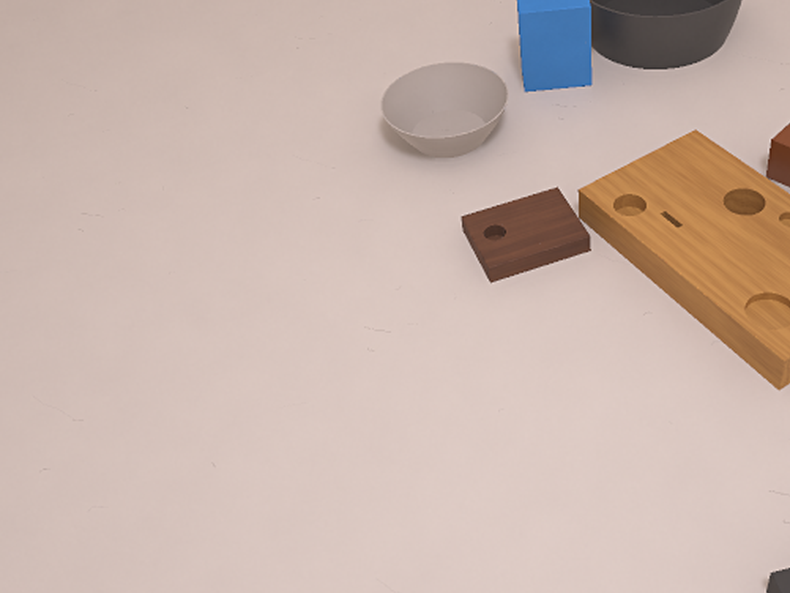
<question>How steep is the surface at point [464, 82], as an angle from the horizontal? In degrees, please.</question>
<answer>60</answer>
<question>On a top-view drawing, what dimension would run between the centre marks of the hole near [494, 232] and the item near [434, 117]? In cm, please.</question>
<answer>13.4</answer>
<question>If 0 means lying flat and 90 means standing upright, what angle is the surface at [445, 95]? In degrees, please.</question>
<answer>57</answer>
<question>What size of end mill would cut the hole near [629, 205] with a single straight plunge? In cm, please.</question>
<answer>2.2</answer>
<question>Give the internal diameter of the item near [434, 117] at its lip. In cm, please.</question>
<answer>9.4</answer>
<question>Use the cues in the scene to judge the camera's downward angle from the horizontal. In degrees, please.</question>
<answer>45</answer>
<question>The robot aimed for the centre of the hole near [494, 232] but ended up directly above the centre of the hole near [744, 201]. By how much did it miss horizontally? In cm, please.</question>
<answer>16.3</answer>
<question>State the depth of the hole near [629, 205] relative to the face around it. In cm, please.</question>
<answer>1.1</answer>
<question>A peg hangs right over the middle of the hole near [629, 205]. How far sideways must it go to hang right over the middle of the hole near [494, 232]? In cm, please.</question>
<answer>9.0</answer>
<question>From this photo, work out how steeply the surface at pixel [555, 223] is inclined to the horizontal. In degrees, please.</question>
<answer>0</answer>
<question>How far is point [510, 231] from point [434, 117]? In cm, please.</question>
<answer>16.1</answer>
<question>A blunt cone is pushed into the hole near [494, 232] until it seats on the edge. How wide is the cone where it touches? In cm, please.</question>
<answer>1.5</answer>
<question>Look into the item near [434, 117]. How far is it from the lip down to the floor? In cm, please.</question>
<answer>3.2</answer>
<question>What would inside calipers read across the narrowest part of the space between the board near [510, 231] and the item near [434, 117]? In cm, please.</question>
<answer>6.3</answer>
